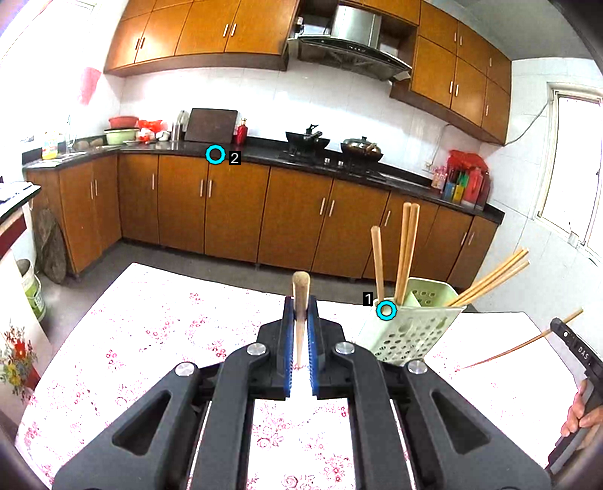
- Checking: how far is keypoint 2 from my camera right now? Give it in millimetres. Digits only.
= 1264
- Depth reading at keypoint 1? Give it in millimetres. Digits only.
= 266
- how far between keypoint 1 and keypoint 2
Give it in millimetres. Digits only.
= 1330
